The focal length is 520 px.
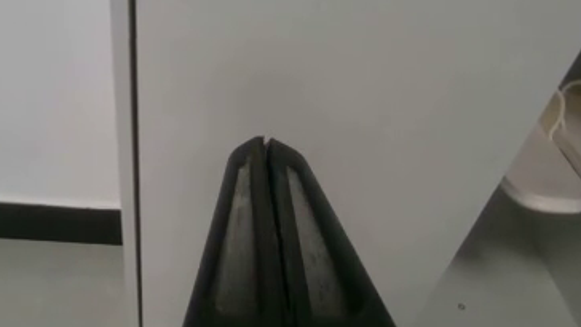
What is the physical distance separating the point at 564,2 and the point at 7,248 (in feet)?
2.323

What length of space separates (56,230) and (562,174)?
0.610 metres

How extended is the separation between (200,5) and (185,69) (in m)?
0.035

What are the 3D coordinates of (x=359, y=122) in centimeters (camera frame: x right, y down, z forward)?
(3.8, -2.4, 31.1)

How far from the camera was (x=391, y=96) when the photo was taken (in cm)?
30.3

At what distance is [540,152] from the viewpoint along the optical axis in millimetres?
483

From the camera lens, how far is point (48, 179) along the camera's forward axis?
0.667 meters

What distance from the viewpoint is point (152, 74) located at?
0.266m

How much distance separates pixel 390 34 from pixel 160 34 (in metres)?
0.116

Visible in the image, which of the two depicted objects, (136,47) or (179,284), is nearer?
(136,47)

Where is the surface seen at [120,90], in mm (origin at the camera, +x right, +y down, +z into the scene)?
(-89, -38, 267)

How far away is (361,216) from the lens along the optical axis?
366mm

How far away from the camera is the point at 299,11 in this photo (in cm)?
26.0

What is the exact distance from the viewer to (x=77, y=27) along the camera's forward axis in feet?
1.770

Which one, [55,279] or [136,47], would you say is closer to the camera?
[136,47]

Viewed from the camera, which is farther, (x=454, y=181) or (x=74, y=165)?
(x=74, y=165)

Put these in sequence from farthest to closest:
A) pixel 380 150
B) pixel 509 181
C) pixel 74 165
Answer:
pixel 74 165 → pixel 509 181 → pixel 380 150

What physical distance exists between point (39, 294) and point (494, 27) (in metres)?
0.627

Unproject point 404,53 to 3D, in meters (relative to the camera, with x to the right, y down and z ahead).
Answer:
(0.058, -0.057, 0.285)

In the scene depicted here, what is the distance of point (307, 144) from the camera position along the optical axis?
0.315 m

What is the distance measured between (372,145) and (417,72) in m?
0.052

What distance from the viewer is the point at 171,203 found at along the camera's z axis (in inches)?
13.01

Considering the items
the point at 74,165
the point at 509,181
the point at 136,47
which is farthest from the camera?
the point at 74,165
